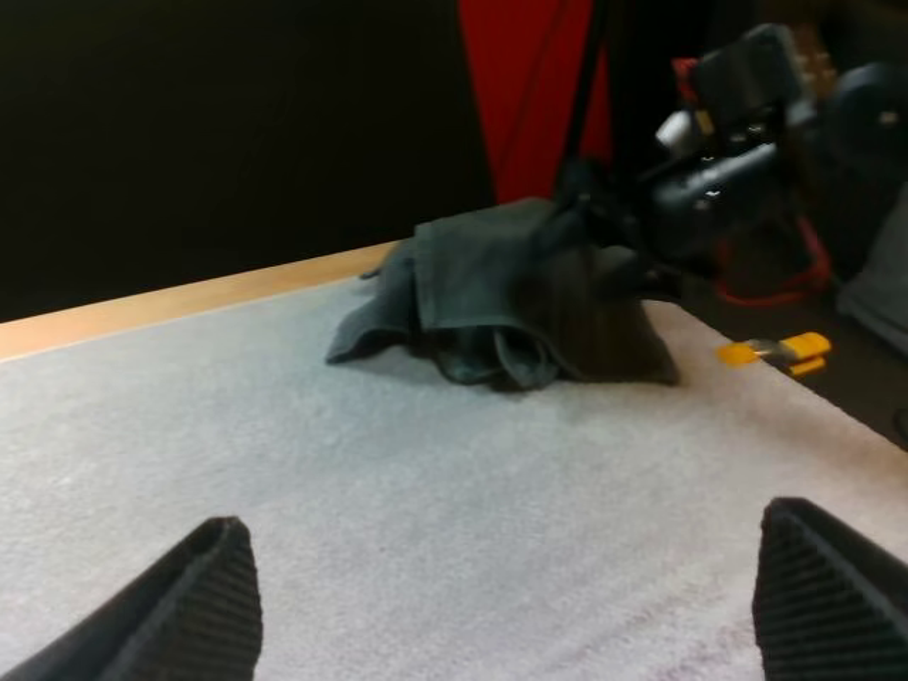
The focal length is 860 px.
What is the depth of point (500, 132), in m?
1.39
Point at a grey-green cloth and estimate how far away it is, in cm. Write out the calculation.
Position in the image: (505, 311)
Edges: (496, 207), (503, 384)
Apparent span = √((503 − 496)² + (384 − 207)²) = 177 px
Real span ≈ 15.7 cm
Distance from the camera = focal length × real span / apparent span = 860 × 15.7 / 177 = 76.3 cm
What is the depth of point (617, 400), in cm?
73.8
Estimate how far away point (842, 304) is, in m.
1.47
